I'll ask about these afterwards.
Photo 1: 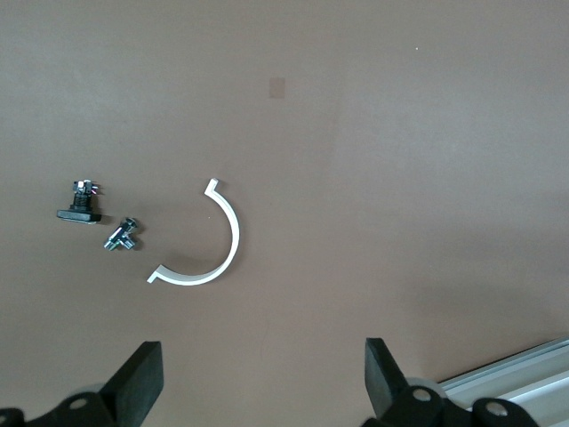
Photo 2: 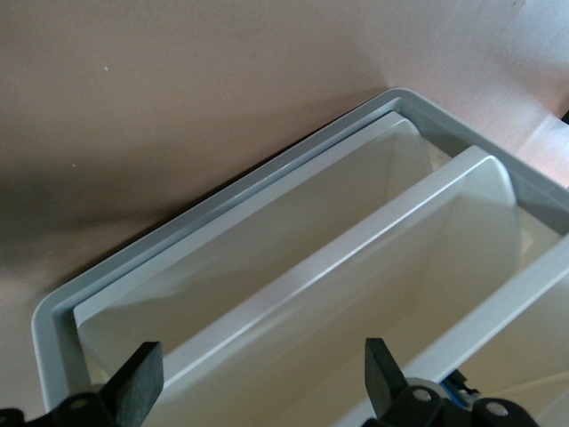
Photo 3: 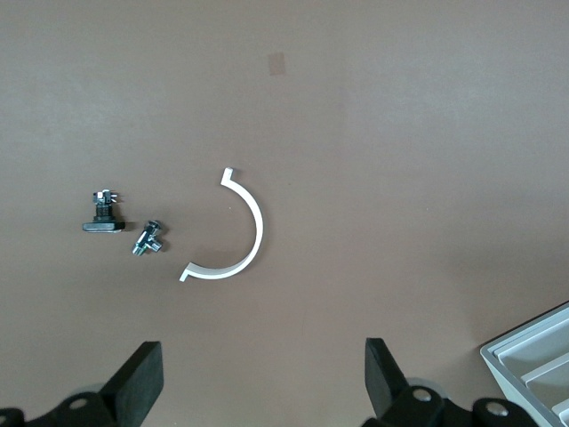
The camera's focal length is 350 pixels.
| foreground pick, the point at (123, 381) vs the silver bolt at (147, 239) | point at (123, 381) |
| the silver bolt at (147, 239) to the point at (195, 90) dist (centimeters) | 23.7 |
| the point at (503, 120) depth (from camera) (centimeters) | 50.4 |
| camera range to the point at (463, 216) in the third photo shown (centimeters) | 53.5 |
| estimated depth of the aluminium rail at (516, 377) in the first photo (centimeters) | 56.8 |
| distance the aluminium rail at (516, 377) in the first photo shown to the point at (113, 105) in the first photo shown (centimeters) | 77.7 |
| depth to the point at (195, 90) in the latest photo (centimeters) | 50.2 |
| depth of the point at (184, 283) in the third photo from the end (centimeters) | 54.3 |
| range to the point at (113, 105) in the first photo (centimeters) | 51.3 |
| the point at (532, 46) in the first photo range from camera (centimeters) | 50.5 |
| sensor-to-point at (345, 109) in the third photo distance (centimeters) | 50.5 |
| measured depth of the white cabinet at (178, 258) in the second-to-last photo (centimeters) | 21.2 |
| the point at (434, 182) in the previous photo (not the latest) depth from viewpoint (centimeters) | 22.0 |
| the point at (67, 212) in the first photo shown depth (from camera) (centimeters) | 51.4 |
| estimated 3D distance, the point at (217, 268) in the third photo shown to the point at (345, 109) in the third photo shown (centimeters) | 31.6 |
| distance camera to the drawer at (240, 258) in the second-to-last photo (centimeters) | 23.9 |
